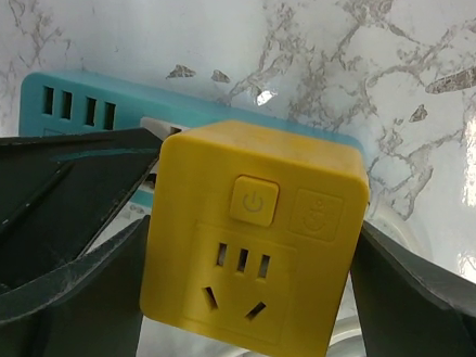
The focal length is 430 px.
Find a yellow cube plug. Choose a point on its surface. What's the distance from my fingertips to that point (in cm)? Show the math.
Where the fingertips would meet: pixel (249, 230), depth ≈ 14.9 cm
Yellow cube plug: pixel (255, 194), depth ≈ 11.4 cm
Ahead = object depth - fingertip depth = 11.4 - 14.9 = -3.5 cm
Right of the fingertips ≈ 0.2 cm
Down from the fingertips ≈ -1.4 cm
Total distance = √(ahead² + right² + down²) = √((-3.5)² + 0.2² + (-1.4)²) = 3.8 cm
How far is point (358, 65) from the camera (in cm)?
18.7
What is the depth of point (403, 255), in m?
0.108
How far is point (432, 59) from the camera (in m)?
0.179
